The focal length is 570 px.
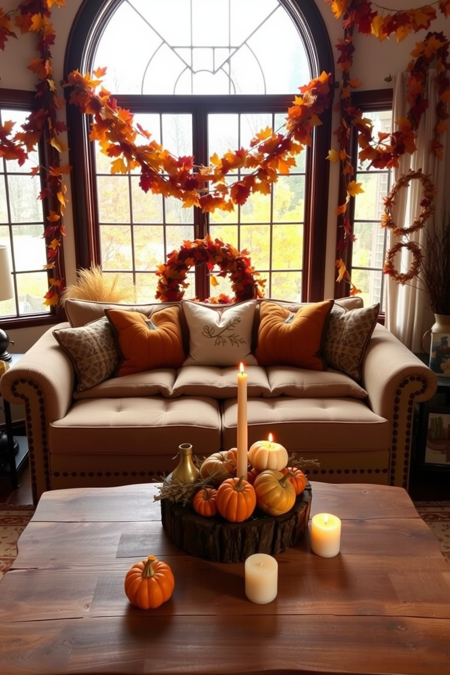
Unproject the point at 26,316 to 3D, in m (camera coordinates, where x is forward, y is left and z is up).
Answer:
(4.01, 1.39, 0.15)

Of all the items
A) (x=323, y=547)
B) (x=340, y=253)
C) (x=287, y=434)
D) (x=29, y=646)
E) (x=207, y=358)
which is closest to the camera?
(x=29, y=646)

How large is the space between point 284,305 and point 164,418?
120 cm

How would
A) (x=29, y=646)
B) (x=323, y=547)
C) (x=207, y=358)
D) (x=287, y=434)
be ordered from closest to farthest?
(x=29, y=646), (x=323, y=547), (x=287, y=434), (x=207, y=358)

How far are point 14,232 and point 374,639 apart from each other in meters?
3.40

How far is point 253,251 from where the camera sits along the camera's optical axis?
427 centimetres

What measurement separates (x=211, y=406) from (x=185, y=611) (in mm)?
1487

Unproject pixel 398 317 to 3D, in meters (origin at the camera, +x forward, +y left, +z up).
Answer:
(3.78, -1.15, 0.13)

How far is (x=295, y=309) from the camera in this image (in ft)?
11.5

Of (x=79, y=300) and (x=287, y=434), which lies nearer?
(x=287, y=434)

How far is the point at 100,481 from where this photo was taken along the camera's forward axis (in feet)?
9.02

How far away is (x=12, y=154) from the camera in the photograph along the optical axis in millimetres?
3607

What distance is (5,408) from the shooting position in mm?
3041

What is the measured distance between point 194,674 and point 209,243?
2792 mm

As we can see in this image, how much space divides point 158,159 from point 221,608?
9.45 feet

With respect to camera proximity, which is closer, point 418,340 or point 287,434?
point 287,434

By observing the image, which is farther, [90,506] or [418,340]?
[418,340]

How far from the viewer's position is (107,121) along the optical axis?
361 cm

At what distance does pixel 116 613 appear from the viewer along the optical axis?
150 centimetres

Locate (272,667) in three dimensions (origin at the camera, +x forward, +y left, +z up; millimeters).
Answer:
(1338, -112, -776)

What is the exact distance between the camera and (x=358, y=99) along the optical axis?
3801 millimetres

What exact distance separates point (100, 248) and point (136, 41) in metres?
1.44

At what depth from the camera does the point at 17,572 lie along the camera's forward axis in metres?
1.67
